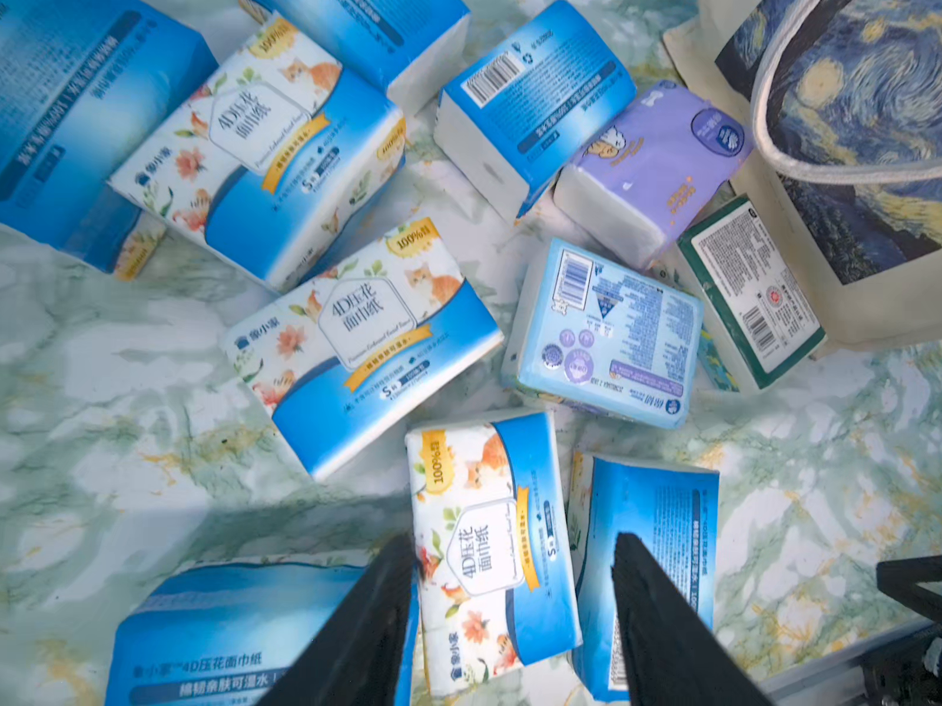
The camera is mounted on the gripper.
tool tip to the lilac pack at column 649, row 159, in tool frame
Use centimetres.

10.9 cm right, 6.1 cm up, 26.5 cm forward

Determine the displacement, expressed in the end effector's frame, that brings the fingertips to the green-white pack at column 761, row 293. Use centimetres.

21.4 cm right, 3.6 cm down, 24.8 cm forward

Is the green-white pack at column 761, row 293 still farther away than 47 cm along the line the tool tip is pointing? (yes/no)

No

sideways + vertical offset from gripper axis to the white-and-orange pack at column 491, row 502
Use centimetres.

0.8 cm left, 10.1 cm down

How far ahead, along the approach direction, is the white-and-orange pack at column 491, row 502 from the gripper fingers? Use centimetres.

Roughly 10.3 cm

